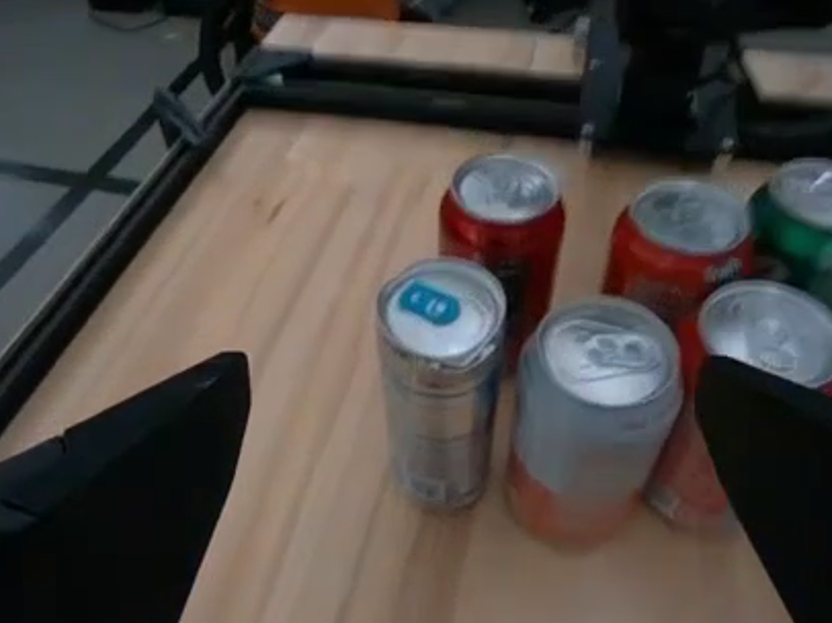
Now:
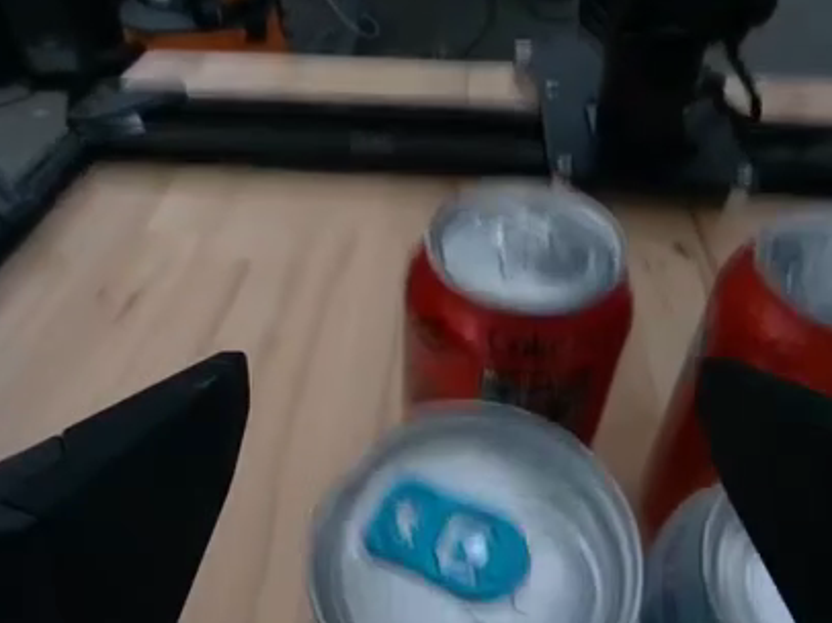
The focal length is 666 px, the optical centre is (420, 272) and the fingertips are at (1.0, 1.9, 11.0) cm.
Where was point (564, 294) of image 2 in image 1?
[521, 212]
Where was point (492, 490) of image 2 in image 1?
[452, 290]
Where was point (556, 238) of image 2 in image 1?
[525, 185]
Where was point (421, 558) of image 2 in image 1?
[420, 309]
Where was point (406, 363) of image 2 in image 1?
[439, 251]
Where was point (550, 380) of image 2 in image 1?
[510, 261]
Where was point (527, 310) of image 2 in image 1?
[500, 221]
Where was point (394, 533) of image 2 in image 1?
[410, 300]
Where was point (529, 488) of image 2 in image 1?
[467, 290]
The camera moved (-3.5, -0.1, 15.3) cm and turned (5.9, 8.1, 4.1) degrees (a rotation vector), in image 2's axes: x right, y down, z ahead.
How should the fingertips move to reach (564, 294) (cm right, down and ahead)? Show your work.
Same point in image 1: (521, 212)
Lens distortion: small
Corrected for the turn = (521, 212) rotated by (-5.9, -8.1, -4.1) degrees = (424, 277)
Disparity in x = 424 - 564 = -140 px
Pixels from centre = 424 - 420 = 4 px
Depth = (focal length * move right - pixels from centre * move ahead) / disparity = (666 * (-3.5) - 4 * 15.3) / (-140) = (-2331 - 61.2) / (-140) = -2392.2 / (-140) = 17.1 cm
Right of the camera = (x - centre x) * depth / focal length = (564 - 420) * 17.1 / 666 = 3.7 cm
Down from the camera = (y - centre y) * depth / focal length = (294 - 272) * 17.1 / 666 = 0.6 cm
From the fingertips = (right, down, depth) - fingertips = (3.7, 0.6, 17.1) - (1.0, 1.9, 11.0) = (2.7, -1.3, 6.1) cm
Would the fingertips close on that exact spot? no
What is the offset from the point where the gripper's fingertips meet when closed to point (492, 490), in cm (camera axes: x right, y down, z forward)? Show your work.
Same point in image 1: (452, 290)
Lens distortion: small
Corrected for the turn = (452, 290) rotated by (-5.9, -8.1, -4.1) degrees = (361, 360)
Disparity in x = 361 - 492 = -131 px
Pixels from centre = 361 - 420 = -59 px
Depth = (focal length * move right - pixels from centre * move ahead) / disparity = (666 * (-3.5) - (-59) * 15.3) / (-131) = (-2331 - (-902.7)) / (-131) = -1428.3 / (-131) = 10.9 cm
Right of the camera = (x - centre x) * depth / focal length = (492 - 420) * 10.9 / 666 = 1.2 cm
Down from the camera = (y - centre y) * depth / focal length = (490 - 272) * 10.9 / 666 = 3.6 cm
From the fingertips = (right, down, depth) - fingertips = (1.2, 3.6, 10.9) - (1.0, 1.9, 11.0) = (0.2, 1.7, -0.1) cm
Would the fingertips close on that exact spot? maybe
